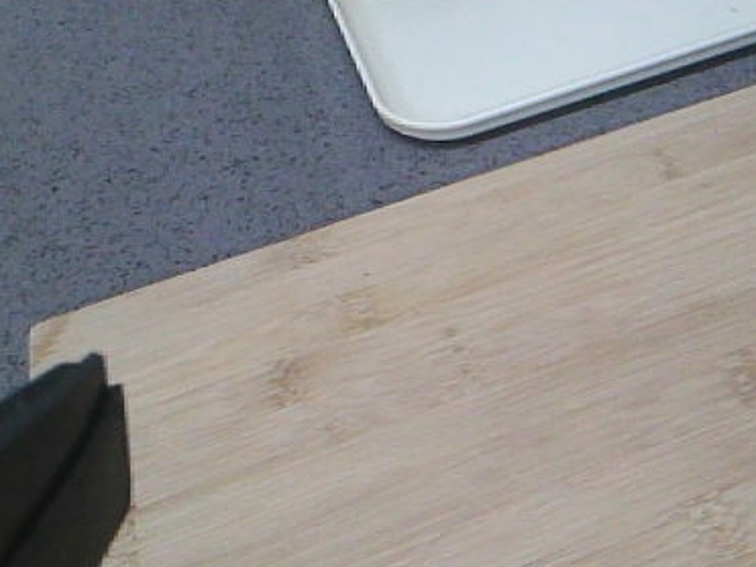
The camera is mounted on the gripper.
Q: Estimate how far the wooden cutting board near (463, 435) sits to the left or right of the gripper tips. I need it in millimetres. Number only. Positive means left.
A: -4
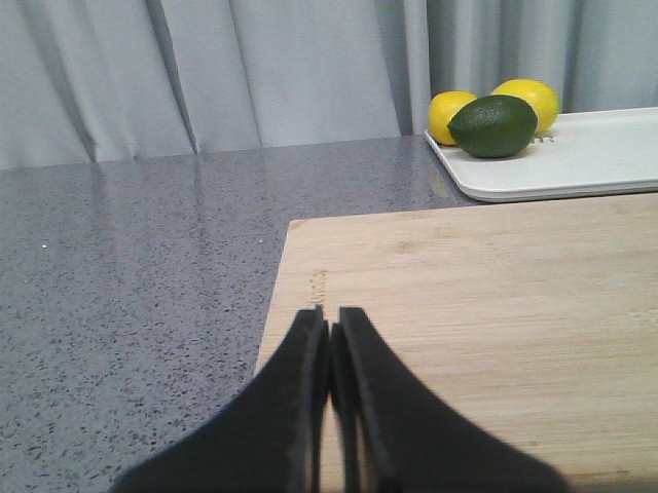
Q: Estimate how far the wooden cutting board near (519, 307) sits to the left or right of the gripper tips. I need it in millimetres. Number only. Positive means left.
A: -96
